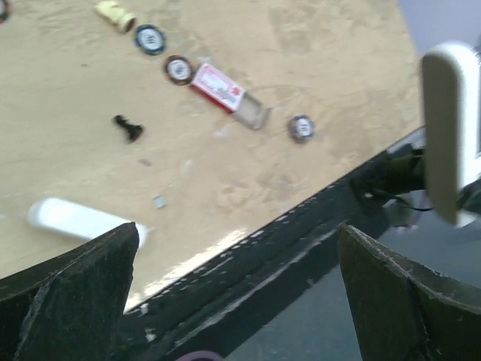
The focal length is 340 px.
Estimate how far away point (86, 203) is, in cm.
35.4
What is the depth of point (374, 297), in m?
0.103
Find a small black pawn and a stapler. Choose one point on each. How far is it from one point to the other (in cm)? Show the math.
Small black pawn: at (128, 128), depth ≈ 37.9 cm
Stapler: at (480, 109), depth ≈ 15.2 cm
Difference in the image plane ≈ 24.5 cm
Depth difference = 37.9 - 15.2 = 22.7 cm
Total distance = √(difference in the image plane² + depth difference²) = √(24.5² + 22.7²) = 33.4 cm
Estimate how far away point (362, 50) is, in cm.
65.2
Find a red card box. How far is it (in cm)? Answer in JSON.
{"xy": [218, 87], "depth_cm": 44.6}
